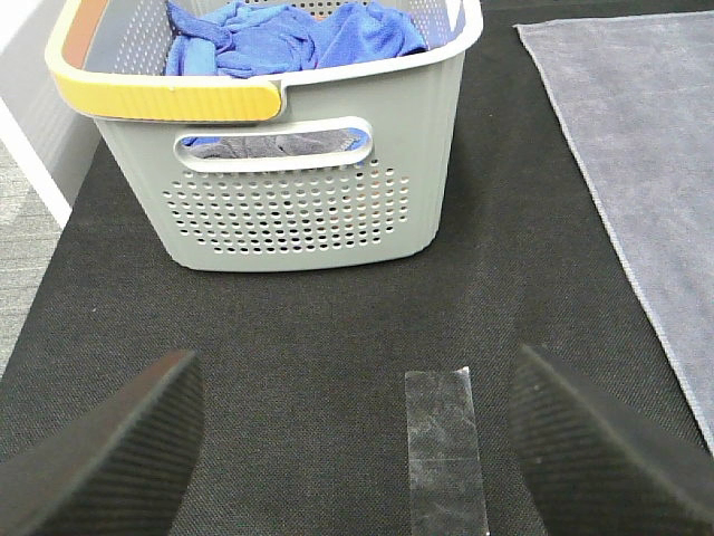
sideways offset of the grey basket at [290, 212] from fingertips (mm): left 42
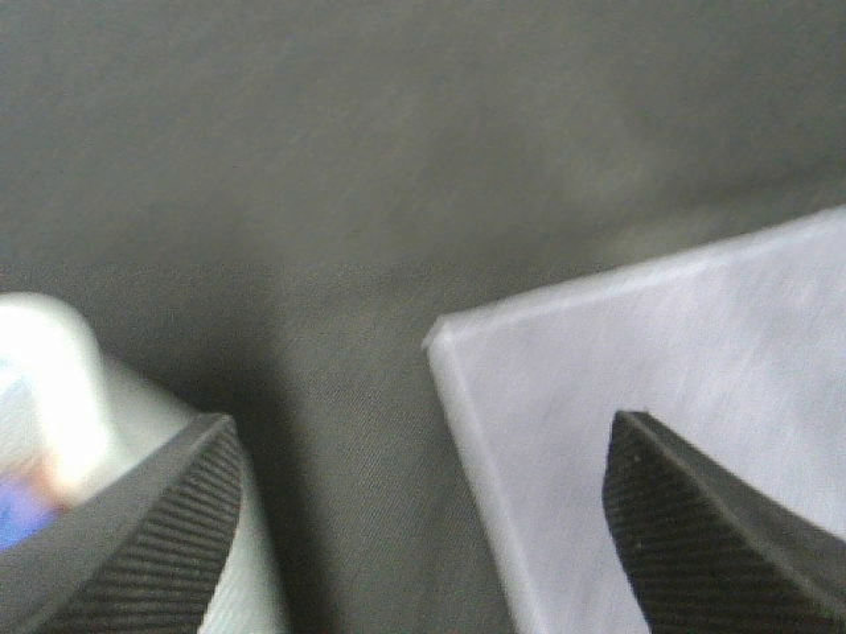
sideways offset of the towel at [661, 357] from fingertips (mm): right 155
